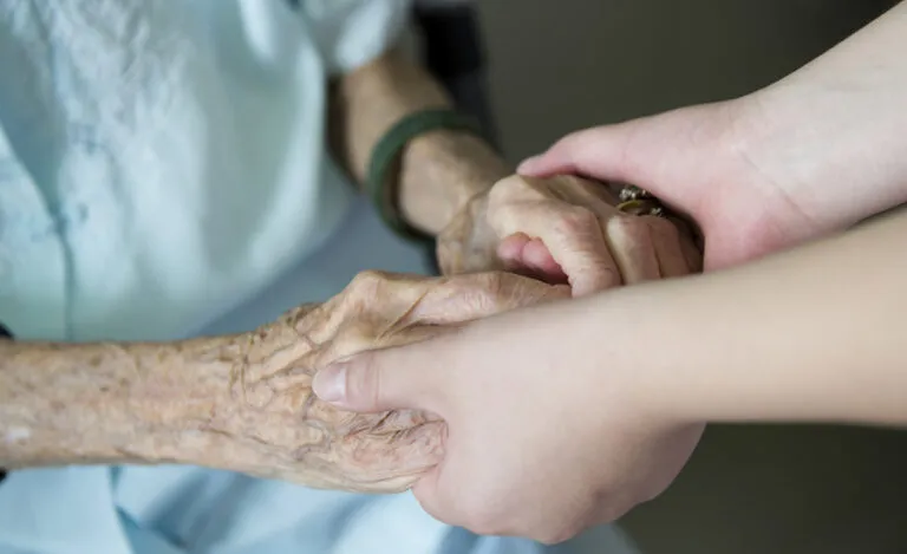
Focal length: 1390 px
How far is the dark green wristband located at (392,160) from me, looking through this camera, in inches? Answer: Approx. 27.5 in
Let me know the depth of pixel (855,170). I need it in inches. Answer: Approx. 21.1 in
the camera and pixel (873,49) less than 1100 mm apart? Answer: Yep
